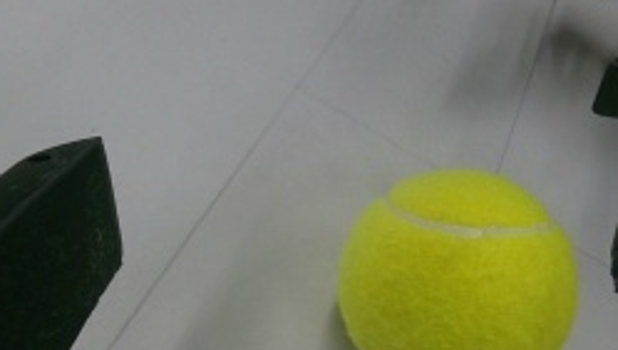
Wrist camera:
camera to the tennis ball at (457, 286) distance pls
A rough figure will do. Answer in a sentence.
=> The camera is separated from the tennis ball at (457, 286) by 5 inches.
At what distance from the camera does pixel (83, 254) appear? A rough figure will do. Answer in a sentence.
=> From the viewpoint of this photo, pixel (83, 254) is 3 inches away.
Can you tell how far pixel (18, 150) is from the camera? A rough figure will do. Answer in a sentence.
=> Pixel (18, 150) is at a depth of 7 inches.
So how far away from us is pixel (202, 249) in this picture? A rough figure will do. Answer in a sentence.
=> The range from the camera to pixel (202, 249) is 7 inches.
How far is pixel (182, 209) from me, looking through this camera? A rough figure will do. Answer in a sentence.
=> The estimated depth of pixel (182, 209) from the camera is 7 inches.
